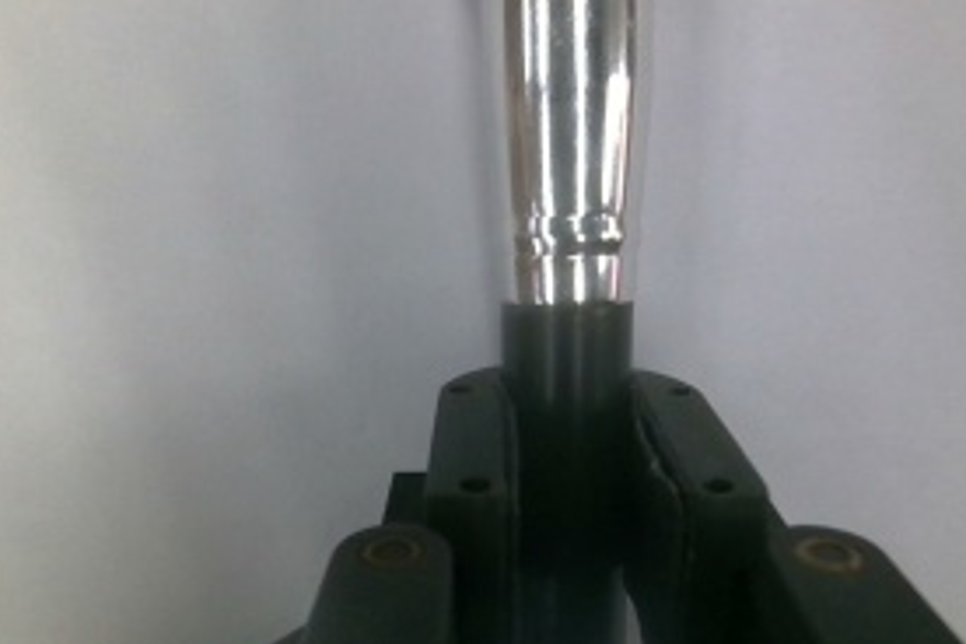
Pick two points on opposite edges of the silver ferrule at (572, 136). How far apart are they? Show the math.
Real size ≈ 1.2 cm
Edges: (509, 136), (628, 136)
Size in the image = 628 − 509 = 119 px
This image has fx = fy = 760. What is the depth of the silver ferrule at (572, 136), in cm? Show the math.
Depth = focal length × real size ÷ size in the image = 760 × 1.2 ÷ 119 = 7.7 cm
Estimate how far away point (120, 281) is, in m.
0.11
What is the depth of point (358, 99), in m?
0.11
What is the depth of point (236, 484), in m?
0.12
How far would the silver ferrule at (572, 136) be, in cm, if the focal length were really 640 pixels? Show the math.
Depth = focal length × real size ÷ size in the image = 640 × 1.2 ÷ 119 = 6.5 cm
